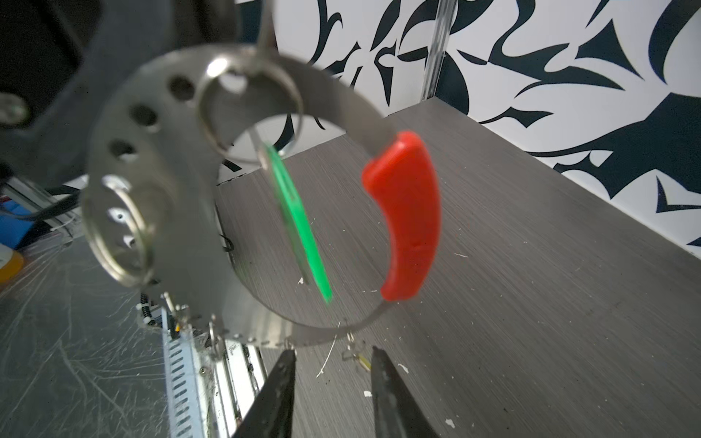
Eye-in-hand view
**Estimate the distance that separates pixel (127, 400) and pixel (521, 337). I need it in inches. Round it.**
They're about 23 inches apart.

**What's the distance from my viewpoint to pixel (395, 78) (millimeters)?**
741 millimeters from the camera.

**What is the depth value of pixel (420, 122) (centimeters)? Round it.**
Depth: 70 centimeters.

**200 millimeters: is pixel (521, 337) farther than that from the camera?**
yes

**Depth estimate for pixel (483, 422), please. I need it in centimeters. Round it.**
It's about 31 centimeters away.

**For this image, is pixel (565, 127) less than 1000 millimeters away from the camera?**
yes

